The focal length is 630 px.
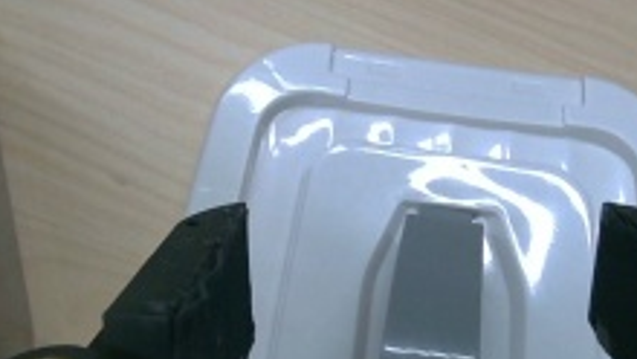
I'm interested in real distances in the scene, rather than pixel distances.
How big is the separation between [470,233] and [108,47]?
152mm

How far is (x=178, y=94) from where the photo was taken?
0.777ft

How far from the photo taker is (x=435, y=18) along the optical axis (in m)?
0.249

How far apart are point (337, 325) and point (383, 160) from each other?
0.196 ft

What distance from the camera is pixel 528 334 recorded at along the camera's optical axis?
20.0 cm

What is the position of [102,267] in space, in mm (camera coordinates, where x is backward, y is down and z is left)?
(-211, 29, 70)

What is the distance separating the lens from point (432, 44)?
0.245 metres

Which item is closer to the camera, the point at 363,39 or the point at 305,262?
the point at 305,262

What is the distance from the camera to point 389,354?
15.5cm

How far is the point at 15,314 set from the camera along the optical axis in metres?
0.205

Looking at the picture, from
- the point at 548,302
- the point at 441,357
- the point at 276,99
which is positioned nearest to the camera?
the point at 441,357

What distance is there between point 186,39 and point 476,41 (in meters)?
0.112

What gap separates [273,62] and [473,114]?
0.243 feet

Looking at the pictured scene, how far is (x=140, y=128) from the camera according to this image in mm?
231

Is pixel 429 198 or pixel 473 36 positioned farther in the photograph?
pixel 473 36

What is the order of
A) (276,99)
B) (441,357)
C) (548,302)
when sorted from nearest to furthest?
(441,357) → (548,302) → (276,99)

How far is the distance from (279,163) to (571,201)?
0.341ft

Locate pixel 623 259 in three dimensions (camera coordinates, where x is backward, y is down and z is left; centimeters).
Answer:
(-8.6, 1.1, -4.4)

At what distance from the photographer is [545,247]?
0.690ft

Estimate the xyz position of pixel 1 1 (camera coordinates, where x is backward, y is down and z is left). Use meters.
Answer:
(-0.253, -0.068, 0.121)

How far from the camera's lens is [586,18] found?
24.9cm

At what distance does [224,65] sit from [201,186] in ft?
0.177
